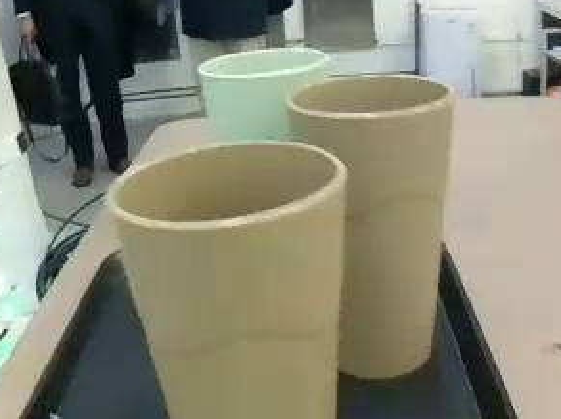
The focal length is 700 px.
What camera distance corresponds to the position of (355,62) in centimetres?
406.9

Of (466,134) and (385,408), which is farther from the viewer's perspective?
(466,134)

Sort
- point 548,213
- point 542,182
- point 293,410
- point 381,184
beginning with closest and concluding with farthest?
point 293,410, point 381,184, point 548,213, point 542,182

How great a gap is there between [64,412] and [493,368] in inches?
9.52

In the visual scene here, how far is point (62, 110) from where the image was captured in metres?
3.092

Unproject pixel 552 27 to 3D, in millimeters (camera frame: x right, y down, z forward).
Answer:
(1363, -924, 3229)

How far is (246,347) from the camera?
233 mm

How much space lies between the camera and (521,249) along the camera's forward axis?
515 millimetres

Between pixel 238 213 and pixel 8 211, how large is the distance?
56.2 centimetres

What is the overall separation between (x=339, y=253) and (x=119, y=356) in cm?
22.7

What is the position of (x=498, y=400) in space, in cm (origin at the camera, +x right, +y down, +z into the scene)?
(11.2, 9.6, 33.4)

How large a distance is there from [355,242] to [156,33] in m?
3.939

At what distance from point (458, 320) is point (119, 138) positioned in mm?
2989

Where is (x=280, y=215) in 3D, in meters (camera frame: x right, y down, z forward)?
(0.000, 0.002, 0.214)

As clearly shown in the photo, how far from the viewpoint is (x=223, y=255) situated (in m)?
0.215

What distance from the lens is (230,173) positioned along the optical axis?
288mm

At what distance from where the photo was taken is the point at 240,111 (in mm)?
425

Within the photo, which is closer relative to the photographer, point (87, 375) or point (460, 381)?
point (460, 381)

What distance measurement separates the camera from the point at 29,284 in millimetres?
787

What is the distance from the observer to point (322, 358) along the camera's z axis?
0.836 feet

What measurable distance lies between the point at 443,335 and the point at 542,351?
6.3cm

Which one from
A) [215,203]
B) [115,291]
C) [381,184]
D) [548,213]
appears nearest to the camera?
[215,203]

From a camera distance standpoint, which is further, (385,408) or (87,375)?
(87,375)
